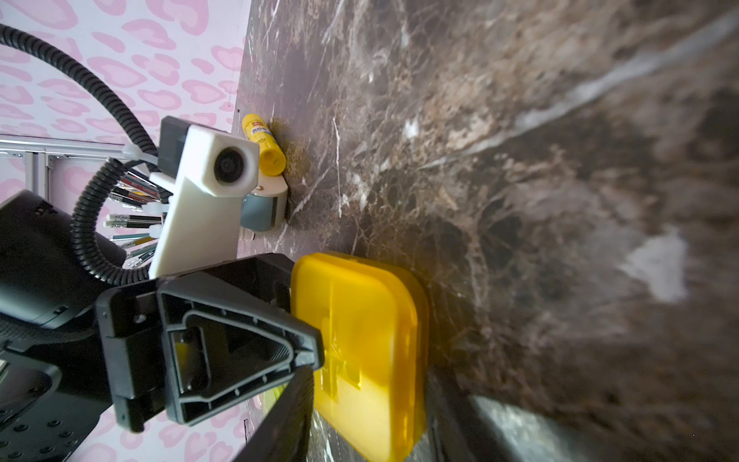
- the blue-grey stapler at (262, 208) left-right offset from the jaws: 4 inches left.
- the blue-grey stapler at (262, 208) axial distance ahead of gripper: 6 inches.
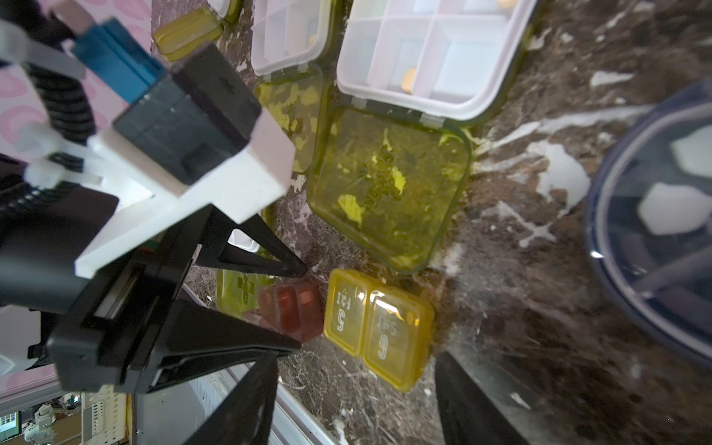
- the brown pillbox at (288, 315) left-right offset from the jaws: 2 inches left.
- the brown pillbox at (288, 315) axial distance ahead of gripper: 3 inches.
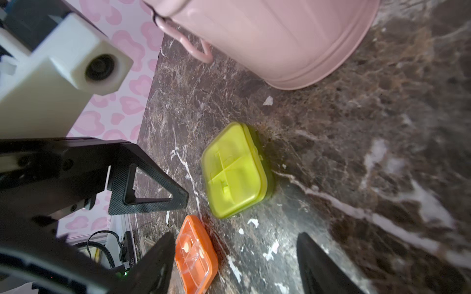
- the pink pencil cup left-right offset from the jaws: 1 inch right.
- the small lime pillbox axial distance ahead of gripper: 2 inches.
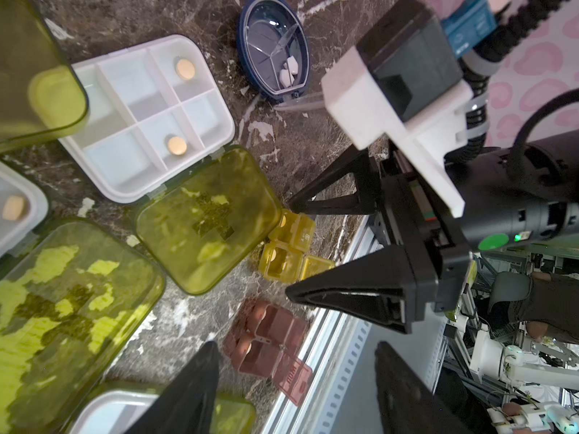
- the brown pillbox at (269, 342) left-right offset from the jaws: 1 inch left.
- the brown pillbox at (269, 342) axial distance ahead of gripper: 3 inches.
